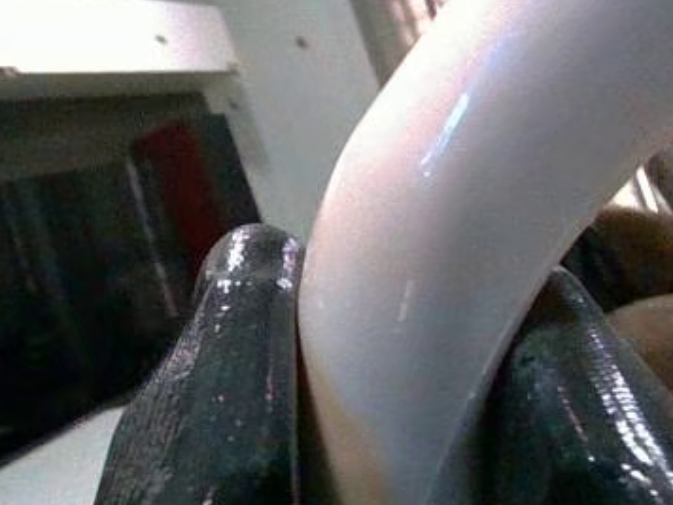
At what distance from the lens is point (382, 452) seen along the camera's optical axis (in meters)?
0.070

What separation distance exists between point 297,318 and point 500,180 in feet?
0.075

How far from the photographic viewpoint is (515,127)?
0.206 ft

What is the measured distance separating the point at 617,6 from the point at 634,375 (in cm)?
3.0

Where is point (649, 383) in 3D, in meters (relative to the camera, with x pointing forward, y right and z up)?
(0.064, 0.026, -0.011)

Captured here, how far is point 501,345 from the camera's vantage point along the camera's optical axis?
0.222 ft

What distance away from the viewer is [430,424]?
0.225 ft

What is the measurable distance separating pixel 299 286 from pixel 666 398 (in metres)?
0.033

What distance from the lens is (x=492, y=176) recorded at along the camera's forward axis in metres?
0.064

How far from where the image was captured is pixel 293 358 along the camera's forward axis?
0.068 metres

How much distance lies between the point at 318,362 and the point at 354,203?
0.015 meters

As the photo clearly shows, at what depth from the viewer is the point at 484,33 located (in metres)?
0.064

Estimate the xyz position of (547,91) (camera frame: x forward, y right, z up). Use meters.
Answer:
(0.062, 0.017, 0.013)

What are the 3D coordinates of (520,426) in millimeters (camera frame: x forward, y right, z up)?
(65, 15, -14)

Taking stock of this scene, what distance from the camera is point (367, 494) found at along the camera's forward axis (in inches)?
2.79

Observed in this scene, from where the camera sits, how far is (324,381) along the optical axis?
0.230 ft

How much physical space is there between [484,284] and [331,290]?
0.014 m
